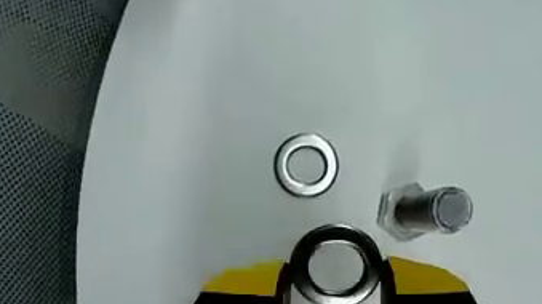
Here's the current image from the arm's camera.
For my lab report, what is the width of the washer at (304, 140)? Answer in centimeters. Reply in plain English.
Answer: Best guess: 3.6 centimeters.
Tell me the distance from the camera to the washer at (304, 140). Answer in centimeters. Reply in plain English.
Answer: Depth: 19.2 centimeters.
